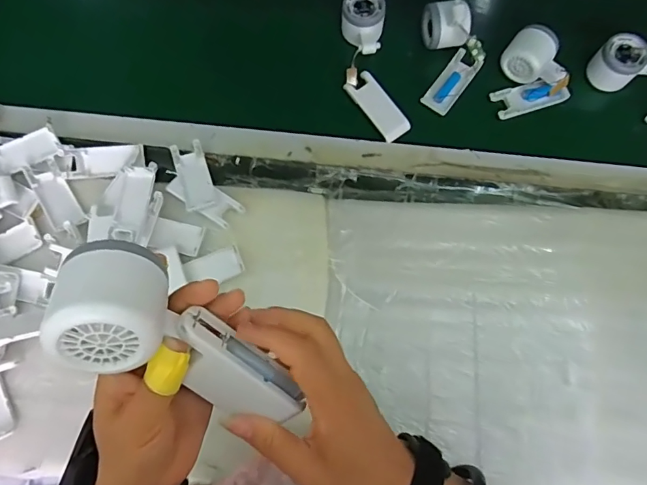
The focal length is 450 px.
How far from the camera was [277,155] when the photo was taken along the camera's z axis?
24.09 inches

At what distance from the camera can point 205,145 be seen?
60.9 centimetres

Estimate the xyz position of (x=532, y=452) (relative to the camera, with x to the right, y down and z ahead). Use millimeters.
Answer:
(237, 238, 509)

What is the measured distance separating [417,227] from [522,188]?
0.151m

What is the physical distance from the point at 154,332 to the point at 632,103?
26.76 inches

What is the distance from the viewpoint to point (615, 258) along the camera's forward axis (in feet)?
1.799

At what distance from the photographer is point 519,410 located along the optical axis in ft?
1.721

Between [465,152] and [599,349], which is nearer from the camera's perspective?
[599,349]

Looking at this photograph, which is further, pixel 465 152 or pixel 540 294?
pixel 465 152

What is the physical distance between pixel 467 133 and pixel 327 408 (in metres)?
0.466

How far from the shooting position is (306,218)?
573 millimetres

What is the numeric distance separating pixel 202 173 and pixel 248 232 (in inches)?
3.84

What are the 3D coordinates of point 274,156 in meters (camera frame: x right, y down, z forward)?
(-0.066, -0.116, 0.612)

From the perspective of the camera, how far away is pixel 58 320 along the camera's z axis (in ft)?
0.735

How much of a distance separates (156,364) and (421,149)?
0.462 meters

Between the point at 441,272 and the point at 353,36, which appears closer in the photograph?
the point at 441,272

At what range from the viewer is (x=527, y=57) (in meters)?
0.593

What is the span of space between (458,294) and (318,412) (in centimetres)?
34.0

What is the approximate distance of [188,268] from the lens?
552 millimetres

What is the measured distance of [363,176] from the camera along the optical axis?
0.601 metres

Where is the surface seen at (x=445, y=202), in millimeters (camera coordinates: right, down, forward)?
(160, -52, 587)
